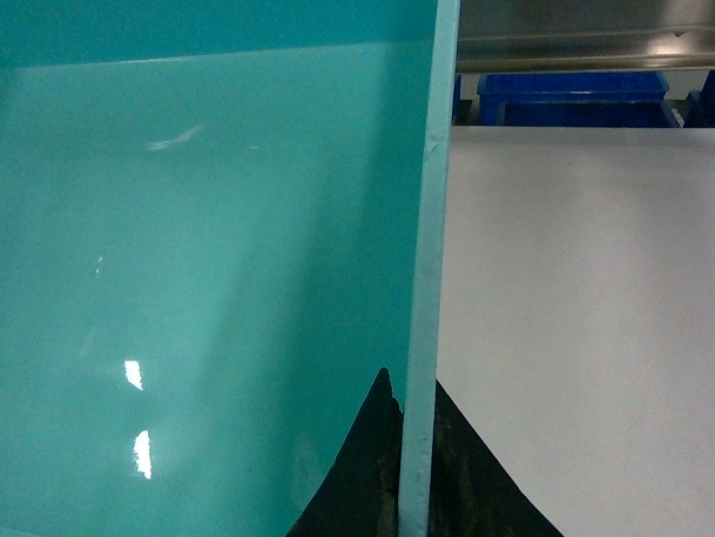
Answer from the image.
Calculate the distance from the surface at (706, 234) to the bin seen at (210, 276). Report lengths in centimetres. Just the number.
40.6
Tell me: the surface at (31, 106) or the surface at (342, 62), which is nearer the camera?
surface at (342, 62)
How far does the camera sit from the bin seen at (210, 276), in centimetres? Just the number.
19.4
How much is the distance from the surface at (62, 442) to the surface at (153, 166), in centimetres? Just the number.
12.2
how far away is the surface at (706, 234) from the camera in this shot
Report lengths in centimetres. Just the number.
39.3
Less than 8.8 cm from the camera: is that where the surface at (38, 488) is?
No
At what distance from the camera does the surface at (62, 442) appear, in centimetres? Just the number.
19.2
